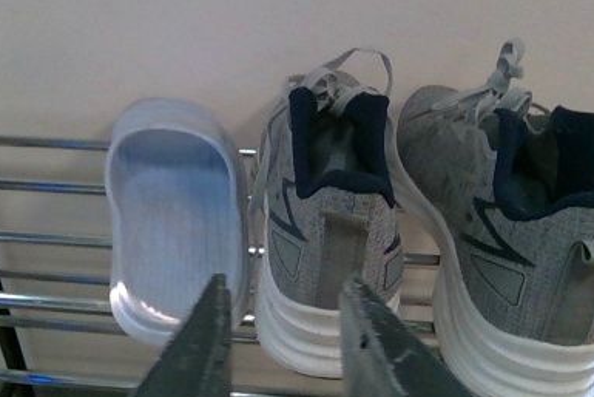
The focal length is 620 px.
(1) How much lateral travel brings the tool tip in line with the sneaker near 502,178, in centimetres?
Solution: right by 12.5 cm
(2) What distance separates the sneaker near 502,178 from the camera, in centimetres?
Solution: 30.8 cm
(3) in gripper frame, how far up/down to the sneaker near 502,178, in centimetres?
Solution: down by 9.5 cm
